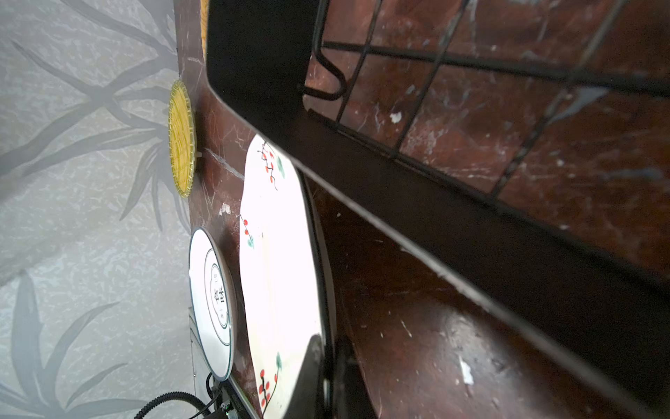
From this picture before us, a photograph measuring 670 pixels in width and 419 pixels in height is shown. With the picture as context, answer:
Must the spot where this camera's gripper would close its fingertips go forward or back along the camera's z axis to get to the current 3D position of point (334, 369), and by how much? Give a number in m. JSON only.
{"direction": "back", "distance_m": 0.018}

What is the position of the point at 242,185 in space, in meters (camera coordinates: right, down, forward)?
(-0.095, -0.027, 0.268)

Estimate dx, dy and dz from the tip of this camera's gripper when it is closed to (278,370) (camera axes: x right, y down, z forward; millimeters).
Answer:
(-28, 40, 49)

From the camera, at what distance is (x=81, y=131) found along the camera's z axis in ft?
1.446

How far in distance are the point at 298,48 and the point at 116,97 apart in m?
0.552

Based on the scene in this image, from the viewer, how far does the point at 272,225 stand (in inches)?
6.11

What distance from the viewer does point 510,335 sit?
8.9 centimetres

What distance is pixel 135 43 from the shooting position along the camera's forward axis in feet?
1.584

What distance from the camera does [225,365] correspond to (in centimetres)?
31.6

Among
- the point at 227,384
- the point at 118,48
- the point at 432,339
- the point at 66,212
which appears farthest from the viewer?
the point at 118,48

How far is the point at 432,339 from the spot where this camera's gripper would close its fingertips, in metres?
0.055

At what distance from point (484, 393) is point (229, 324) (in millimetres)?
257

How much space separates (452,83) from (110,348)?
70.5cm

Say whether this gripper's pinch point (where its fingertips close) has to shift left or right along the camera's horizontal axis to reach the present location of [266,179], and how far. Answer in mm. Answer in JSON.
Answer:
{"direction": "left", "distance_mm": 38}

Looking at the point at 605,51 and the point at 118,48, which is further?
the point at 118,48

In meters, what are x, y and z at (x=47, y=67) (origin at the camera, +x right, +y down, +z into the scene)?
(-0.484, -0.234, 0.410)

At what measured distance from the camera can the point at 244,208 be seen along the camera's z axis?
0.679ft

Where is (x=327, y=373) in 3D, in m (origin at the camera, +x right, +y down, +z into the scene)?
(0.000, 0.047, 0.074)

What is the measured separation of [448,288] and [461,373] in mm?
35

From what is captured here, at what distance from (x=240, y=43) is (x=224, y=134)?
22.0cm

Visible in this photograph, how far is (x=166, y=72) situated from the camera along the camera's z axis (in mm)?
520

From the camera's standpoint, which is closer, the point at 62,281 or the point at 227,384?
the point at 227,384

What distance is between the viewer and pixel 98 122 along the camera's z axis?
456 mm

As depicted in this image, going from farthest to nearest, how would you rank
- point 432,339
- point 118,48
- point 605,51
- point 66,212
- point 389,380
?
point 118,48 > point 66,212 > point 389,380 > point 432,339 > point 605,51

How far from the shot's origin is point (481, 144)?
9.1 centimetres

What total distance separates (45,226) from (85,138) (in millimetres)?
161

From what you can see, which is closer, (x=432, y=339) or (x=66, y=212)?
(x=432, y=339)
